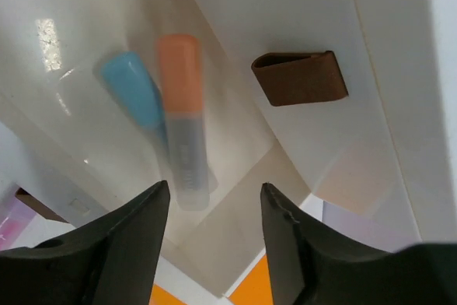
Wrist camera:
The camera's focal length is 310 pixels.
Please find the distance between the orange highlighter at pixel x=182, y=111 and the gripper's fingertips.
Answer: Roughly 68 mm
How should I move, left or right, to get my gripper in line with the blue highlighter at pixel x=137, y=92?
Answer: Left
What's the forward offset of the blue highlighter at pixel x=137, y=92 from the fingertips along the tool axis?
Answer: Roughly 63 mm
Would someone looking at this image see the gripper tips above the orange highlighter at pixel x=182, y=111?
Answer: No
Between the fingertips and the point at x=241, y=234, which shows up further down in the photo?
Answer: The point at x=241, y=234
